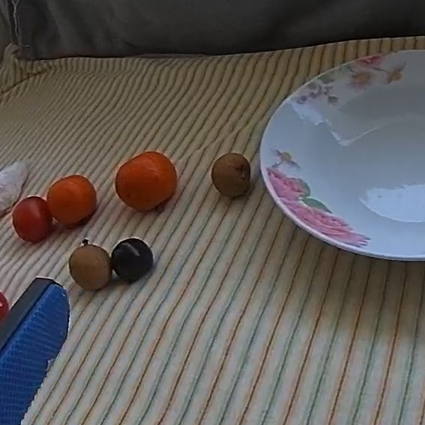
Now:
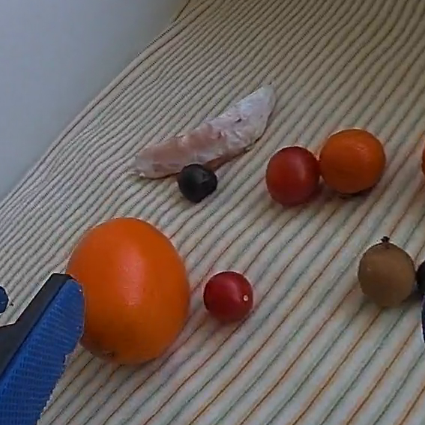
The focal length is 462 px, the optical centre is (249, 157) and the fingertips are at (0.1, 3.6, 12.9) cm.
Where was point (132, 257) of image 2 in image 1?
out of view
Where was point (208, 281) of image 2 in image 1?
out of view
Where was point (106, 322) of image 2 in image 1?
out of view
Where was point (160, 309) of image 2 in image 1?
out of view
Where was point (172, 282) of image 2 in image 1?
out of view
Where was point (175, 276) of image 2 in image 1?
out of view
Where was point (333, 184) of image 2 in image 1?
[61, 219]
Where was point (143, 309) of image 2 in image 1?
out of view
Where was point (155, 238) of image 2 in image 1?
out of view
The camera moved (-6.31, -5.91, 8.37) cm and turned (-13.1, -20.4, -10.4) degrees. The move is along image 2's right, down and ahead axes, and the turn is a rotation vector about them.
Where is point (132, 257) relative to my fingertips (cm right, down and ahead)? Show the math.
In image 1: out of view, so can't triangulate
Depth by eye: about 20.1 cm
Right of the camera: about -5.3 cm
Down from the camera: about 4.6 cm
From the fingertips = (right, down, depth) - fingertips = (-5.3, 4.6, 20.1) - (0.1, 3.6, 12.9) = (-5.4, 1.0, 7.2) cm
Between the fingers? no
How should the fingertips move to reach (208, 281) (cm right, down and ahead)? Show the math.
In image 1: out of view, so can't triangulate
Depth by eye: about 22.0 cm
Right of the camera: about -2.0 cm
Down from the camera: about 6.1 cm
From the fingertips = (right, down, depth) - fingertips = (-2.0, 6.1, 22.0) - (0.1, 3.6, 12.9) = (-2.1, 2.5, 9.1) cm
Between the fingers? no
